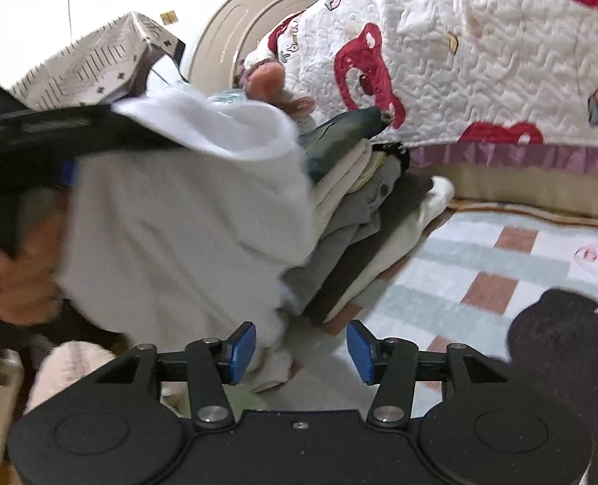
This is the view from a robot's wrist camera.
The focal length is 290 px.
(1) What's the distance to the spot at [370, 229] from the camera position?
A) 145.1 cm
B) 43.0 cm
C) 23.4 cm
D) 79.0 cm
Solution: B
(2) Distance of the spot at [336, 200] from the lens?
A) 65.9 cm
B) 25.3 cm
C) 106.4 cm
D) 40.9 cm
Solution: D
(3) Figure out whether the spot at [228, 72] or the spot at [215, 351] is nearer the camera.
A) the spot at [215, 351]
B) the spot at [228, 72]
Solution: A
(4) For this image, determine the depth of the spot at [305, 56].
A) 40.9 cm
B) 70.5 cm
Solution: B
